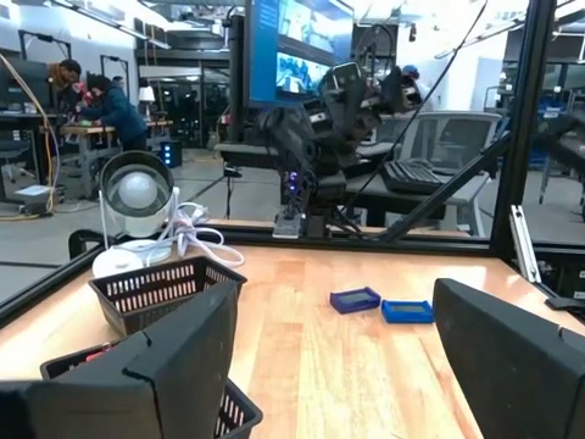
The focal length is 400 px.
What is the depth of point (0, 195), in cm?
369.7
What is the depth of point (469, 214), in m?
1.019
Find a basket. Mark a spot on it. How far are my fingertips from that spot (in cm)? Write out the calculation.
Where the fingertips would meet: at (333, 292), depth: about 11.0 cm
Basket: at (143, 293), depth: about 51.5 cm
Forward = object depth - fingertip depth = 51.5 - 11.0 = 40.5 cm
Right of the fingertips: about -21.1 cm
Down from the fingertips: about 7.2 cm
Total distance = sqrt(forward^2 + right^2 + down^2) = sqrt(40.5^2 + (-21.1)^2 + 7.2^2) = 46.2 cm
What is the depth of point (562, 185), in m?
5.138
